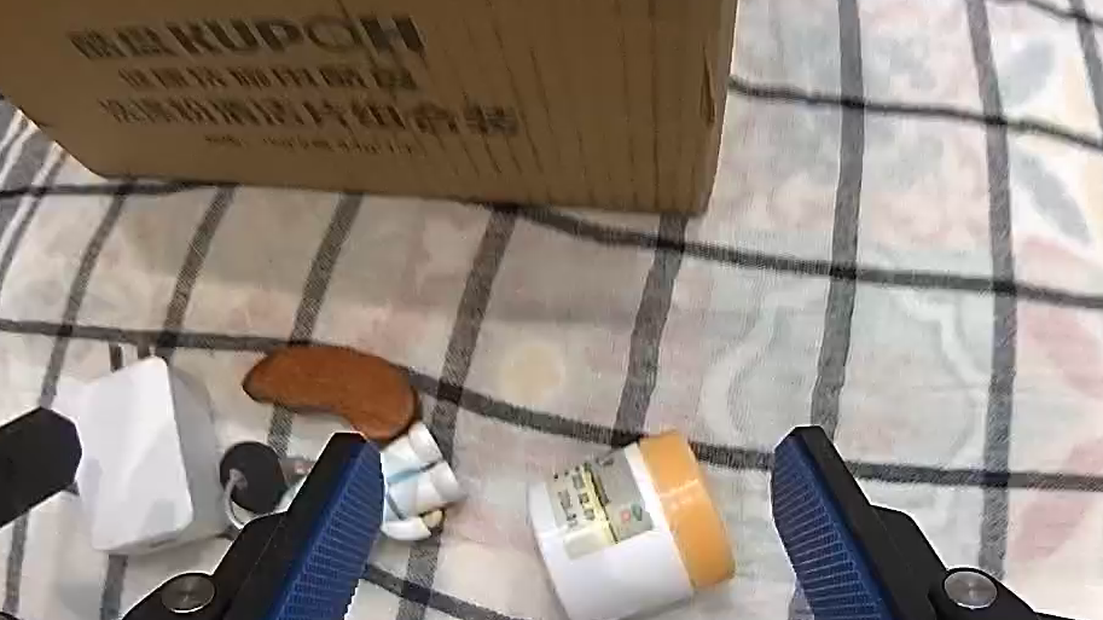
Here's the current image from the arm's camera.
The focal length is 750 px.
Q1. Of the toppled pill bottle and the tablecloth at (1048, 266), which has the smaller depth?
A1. the toppled pill bottle

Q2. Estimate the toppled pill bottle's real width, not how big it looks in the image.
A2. approximately 1.6 inches

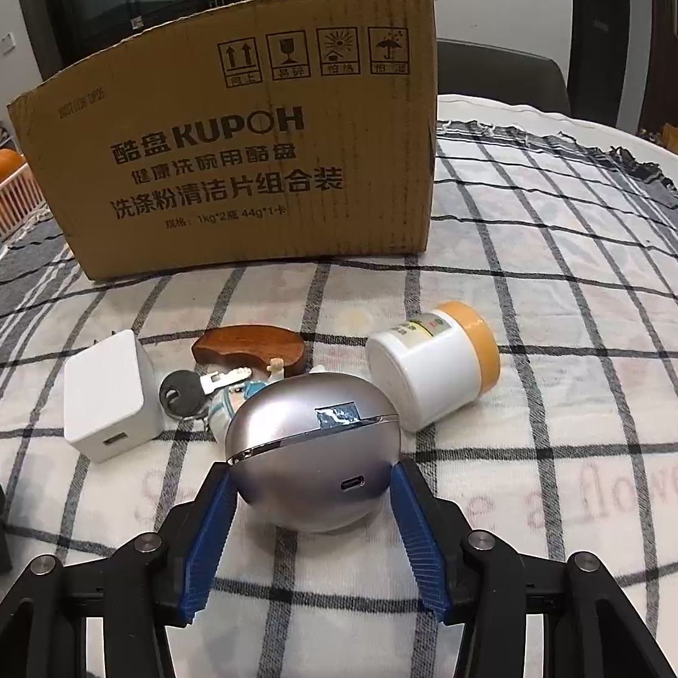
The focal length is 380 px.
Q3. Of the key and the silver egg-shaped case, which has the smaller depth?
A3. the silver egg-shaped case

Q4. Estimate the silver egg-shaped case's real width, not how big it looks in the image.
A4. approximately 2.0 inches

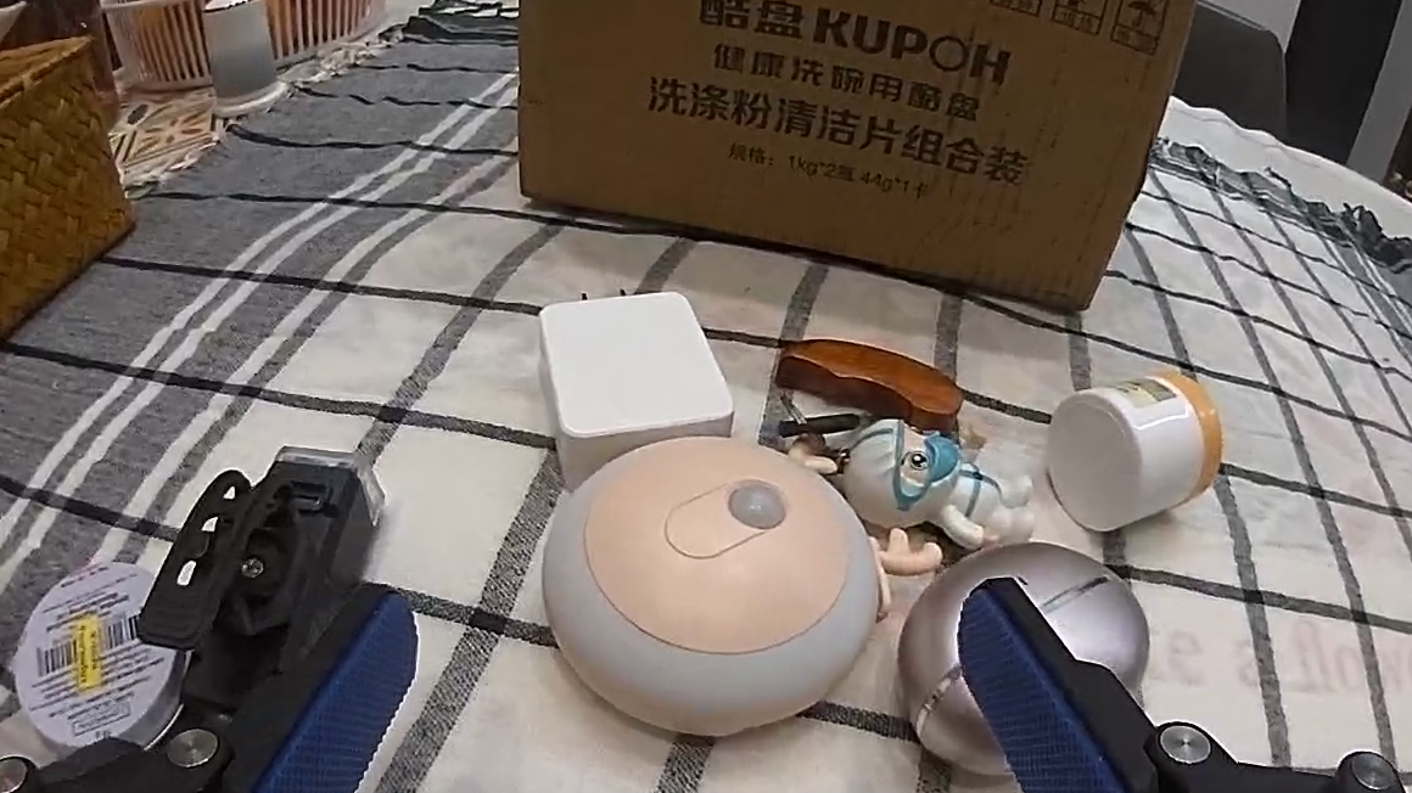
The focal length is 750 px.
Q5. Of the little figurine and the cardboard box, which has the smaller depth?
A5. the little figurine

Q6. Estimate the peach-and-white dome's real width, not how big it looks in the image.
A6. approximately 2.7 inches

